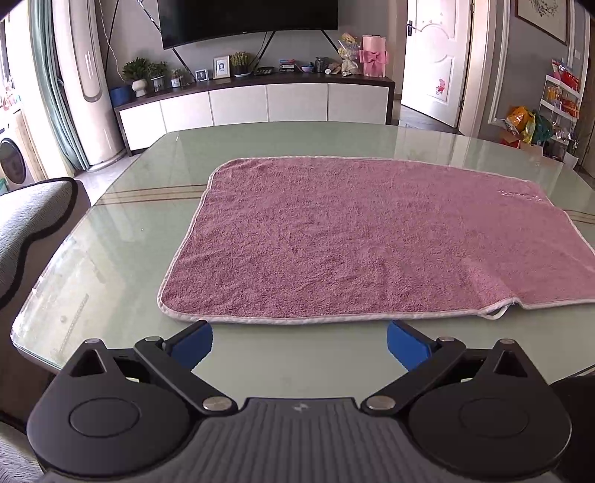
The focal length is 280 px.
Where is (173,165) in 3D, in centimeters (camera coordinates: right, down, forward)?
(-25.9, -19.3, 51.3)

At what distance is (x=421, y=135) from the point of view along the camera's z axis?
593mm

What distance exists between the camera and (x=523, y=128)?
4.832 ft

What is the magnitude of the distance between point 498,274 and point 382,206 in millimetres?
186

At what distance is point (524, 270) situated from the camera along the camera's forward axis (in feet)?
0.928

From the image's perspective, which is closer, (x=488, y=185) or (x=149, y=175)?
(x=488, y=185)

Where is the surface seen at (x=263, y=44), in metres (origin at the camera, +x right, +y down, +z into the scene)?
(-0.244, -1.439, 1.449)

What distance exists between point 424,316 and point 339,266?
0.333ft

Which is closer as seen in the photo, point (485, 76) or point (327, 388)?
point (327, 388)

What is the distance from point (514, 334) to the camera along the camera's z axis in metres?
0.223

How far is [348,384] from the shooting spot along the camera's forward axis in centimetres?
21.0

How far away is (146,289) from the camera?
0.286 m

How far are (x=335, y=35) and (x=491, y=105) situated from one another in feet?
4.348

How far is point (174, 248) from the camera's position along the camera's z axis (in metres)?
0.333

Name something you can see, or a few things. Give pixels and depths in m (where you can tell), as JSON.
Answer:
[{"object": "glass table", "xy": [123, 230]}, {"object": "pink towel", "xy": [353, 238], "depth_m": 0.318}, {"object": "door", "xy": [433, 60], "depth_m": 1.813}, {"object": "white TV cabinet", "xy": [257, 104], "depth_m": 1.509}, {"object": "grey cushioned chair", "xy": [26, 227]}]

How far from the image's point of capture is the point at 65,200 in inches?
25.67

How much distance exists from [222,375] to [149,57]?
227.4 centimetres
